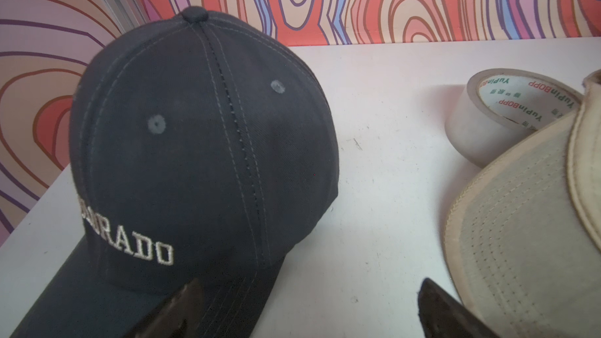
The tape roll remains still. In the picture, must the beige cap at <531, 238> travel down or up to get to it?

Up

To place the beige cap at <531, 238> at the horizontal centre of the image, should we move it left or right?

Left

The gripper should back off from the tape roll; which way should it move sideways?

Left

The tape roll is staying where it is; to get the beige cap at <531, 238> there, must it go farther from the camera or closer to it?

Farther

